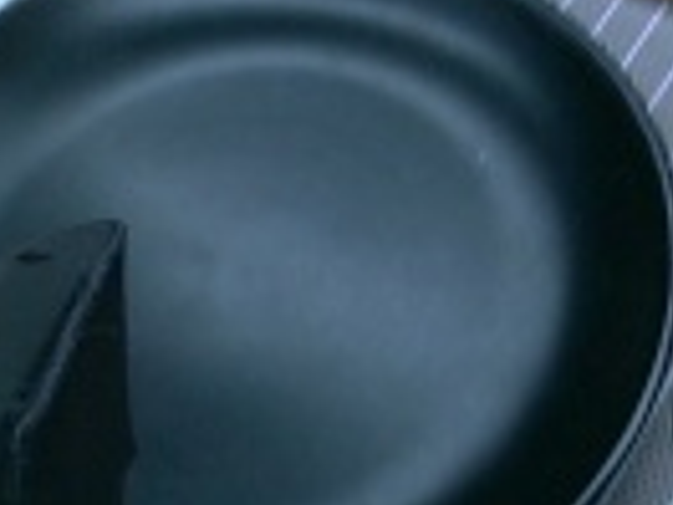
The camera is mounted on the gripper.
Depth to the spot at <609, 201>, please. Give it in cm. Roughly 26.5 cm
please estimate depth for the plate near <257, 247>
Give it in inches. Roughly 11.2 in
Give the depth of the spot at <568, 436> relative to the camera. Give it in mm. Roughly 236 mm
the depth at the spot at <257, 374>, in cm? Roughly 26.5 cm
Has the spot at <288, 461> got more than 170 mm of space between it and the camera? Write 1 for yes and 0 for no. 1
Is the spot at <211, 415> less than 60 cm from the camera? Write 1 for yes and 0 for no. 1
